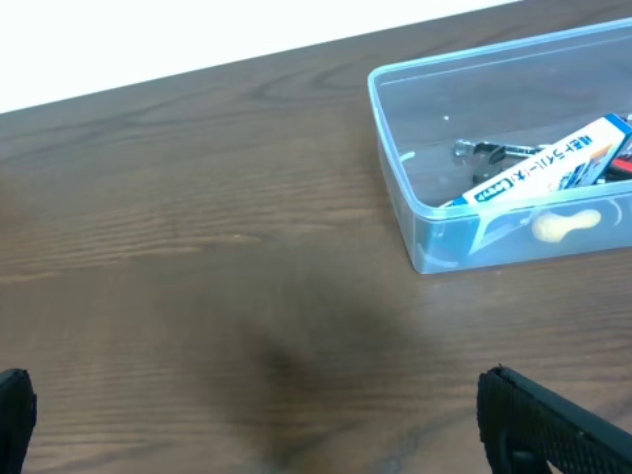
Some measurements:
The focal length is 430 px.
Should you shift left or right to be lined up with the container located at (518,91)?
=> right
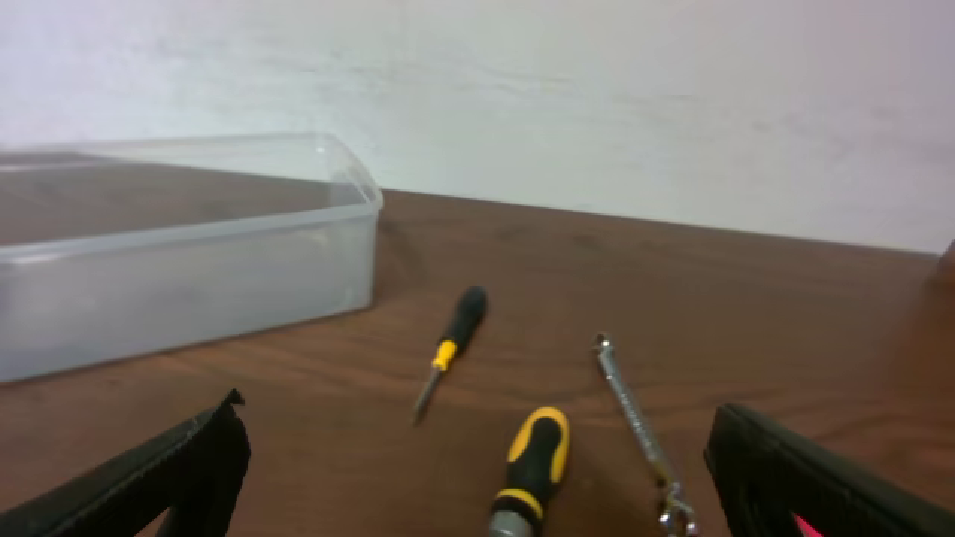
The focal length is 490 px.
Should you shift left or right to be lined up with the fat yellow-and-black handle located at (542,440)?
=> right
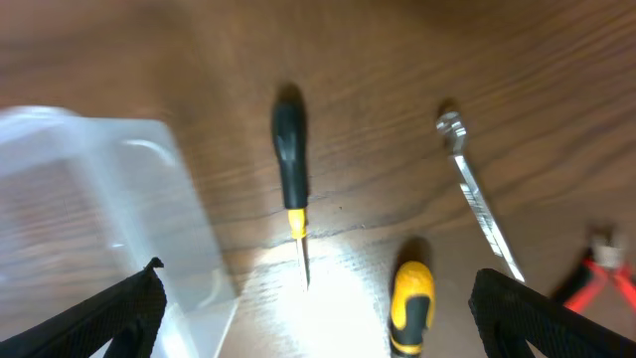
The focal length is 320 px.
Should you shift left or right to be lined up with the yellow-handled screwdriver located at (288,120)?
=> left
